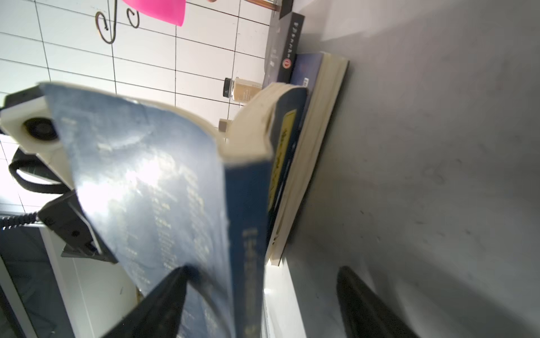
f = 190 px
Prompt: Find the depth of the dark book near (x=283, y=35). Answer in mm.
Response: 181 mm

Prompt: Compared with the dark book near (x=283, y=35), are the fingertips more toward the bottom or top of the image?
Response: bottom

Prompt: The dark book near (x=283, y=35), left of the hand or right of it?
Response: right

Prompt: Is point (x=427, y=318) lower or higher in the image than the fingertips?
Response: lower

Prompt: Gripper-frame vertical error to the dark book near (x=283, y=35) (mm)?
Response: 113 mm up

